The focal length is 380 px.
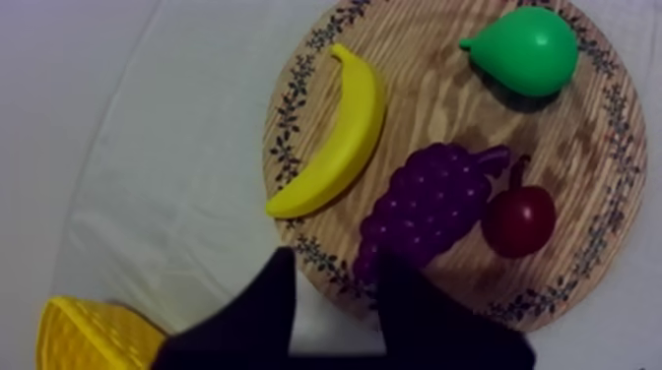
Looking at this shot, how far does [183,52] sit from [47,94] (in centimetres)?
20.1

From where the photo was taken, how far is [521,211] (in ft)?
0.76

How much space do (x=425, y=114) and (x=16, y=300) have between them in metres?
0.65

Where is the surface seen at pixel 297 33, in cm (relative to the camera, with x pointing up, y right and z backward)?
(15.5, -3.4, -36.2)

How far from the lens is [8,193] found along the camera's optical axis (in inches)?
15.38

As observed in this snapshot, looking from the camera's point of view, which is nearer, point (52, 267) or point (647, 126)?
point (647, 126)

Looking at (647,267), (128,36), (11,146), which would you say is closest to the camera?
(647,267)

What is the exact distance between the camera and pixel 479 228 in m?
0.28

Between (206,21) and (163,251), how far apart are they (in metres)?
0.28

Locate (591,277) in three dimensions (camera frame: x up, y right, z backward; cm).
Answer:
(-6.7, 19.6, -23.2)

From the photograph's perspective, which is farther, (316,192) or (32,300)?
(32,300)

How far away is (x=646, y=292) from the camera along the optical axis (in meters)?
0.22

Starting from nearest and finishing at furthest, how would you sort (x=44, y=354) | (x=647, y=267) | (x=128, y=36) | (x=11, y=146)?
(x=647, y=267) < (x=44, y=354) < (x=11, y=146) < (x=128, y=36)

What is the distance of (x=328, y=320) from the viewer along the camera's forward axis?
1.029 feet

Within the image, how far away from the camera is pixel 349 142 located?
0.29 meters

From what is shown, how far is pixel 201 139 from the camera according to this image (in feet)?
1.27

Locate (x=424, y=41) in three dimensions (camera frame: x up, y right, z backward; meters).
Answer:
(0.130, 0.083, -0.315)

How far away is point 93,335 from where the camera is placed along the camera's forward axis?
270mm

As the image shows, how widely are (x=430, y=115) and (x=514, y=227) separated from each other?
4.71 inches

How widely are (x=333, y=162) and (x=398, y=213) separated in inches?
2.52

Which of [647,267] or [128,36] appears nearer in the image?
[647,267]

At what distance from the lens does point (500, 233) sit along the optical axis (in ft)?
0.80

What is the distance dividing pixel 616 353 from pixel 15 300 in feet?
2.55
